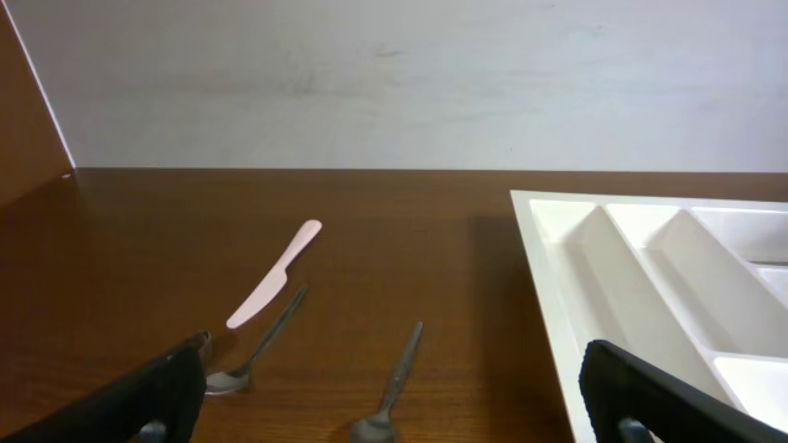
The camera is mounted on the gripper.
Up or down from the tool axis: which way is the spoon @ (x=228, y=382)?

down

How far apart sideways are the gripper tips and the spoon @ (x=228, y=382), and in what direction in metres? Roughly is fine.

0.12 left

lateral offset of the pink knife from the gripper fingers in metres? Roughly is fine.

0.11 left

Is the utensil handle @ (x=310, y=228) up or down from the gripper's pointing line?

down

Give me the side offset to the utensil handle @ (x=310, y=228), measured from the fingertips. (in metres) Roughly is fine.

0.10 left

